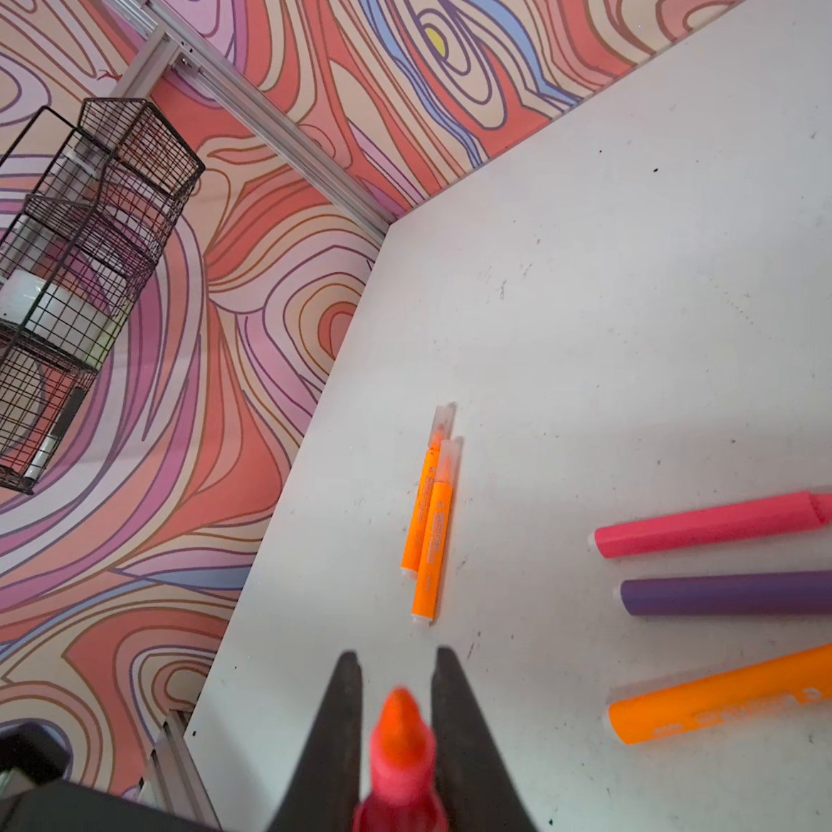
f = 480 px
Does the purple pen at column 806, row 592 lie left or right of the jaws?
Right, that's it.
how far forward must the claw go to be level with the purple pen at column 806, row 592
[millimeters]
71 mm ahead.
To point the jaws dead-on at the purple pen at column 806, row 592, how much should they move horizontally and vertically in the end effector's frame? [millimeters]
In the gripper's frame, pointing the fingers straight at the purple pen at column 806, row 592 calls for a shift of 163 mm right and 56 mm down.
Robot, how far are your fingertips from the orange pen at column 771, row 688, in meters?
0.175 m in a straight line.
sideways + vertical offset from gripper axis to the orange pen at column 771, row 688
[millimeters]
It's 145 mm right and 82 mm down in the gripper's frame.
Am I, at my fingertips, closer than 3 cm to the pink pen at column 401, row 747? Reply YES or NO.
YES
